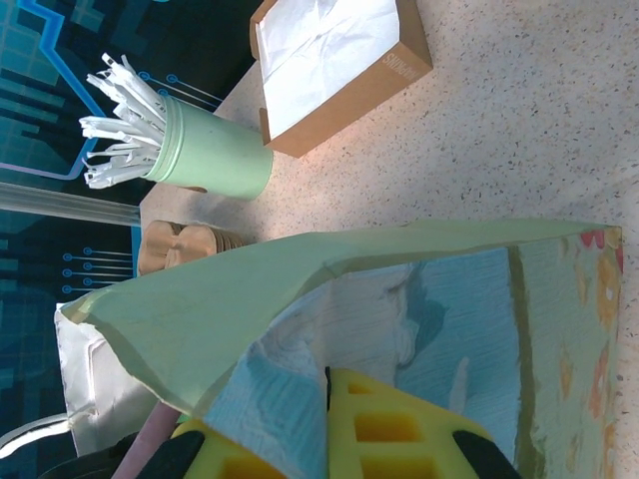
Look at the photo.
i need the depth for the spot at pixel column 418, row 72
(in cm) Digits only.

38.7

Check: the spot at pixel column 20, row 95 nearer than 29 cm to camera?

no

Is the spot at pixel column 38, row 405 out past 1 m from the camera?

no

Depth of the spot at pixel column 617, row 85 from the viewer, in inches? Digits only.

10.8

